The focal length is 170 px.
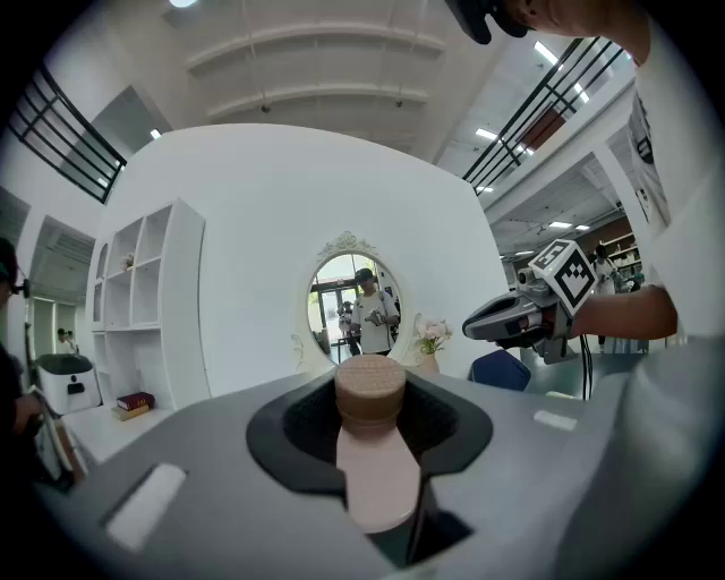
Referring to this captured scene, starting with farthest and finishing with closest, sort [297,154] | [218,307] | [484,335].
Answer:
[297,154] → [218,307] → [484,335]

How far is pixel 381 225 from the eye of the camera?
33.64 inches

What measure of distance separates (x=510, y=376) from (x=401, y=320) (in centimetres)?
70.2

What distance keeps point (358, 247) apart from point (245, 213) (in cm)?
65.1

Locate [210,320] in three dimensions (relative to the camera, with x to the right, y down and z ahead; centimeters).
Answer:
(-76.3, 15.9, 67.0)

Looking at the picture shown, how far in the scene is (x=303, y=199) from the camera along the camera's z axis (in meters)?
0.821

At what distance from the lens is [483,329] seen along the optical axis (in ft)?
0.651

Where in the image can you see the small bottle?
(370,390)

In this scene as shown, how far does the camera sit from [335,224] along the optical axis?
2.686ft

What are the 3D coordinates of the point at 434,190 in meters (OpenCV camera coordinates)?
(0.460, -0.638, 0.986)

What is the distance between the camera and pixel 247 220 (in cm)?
76.9

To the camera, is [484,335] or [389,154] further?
[389,154]

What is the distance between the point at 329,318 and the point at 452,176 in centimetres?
132.1

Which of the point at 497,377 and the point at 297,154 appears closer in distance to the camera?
the point at 497,377

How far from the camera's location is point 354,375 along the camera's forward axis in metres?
0.094

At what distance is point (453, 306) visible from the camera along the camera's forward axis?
852 millimetres

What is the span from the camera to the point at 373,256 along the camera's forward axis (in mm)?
821

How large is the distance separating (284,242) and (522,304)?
2.881 ft
